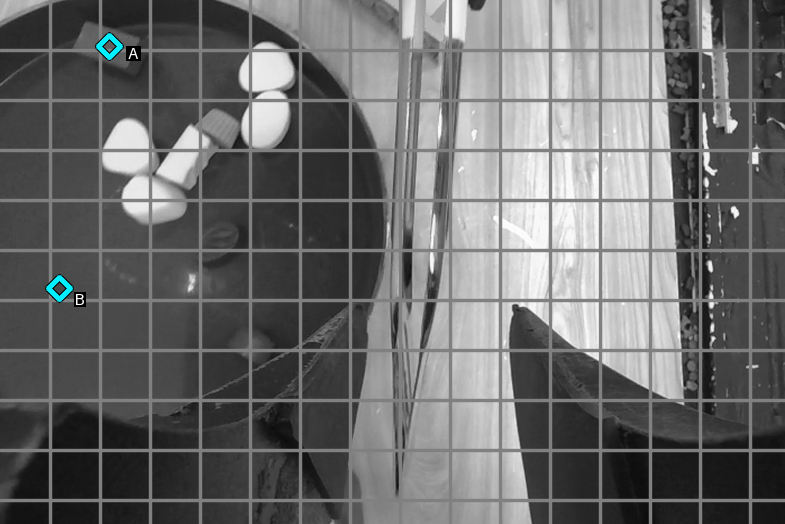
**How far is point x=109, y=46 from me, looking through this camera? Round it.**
Estimated at 0.30 meters.

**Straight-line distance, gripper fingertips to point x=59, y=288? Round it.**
0.28 meters, roughly.

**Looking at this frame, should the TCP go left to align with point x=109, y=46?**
yep

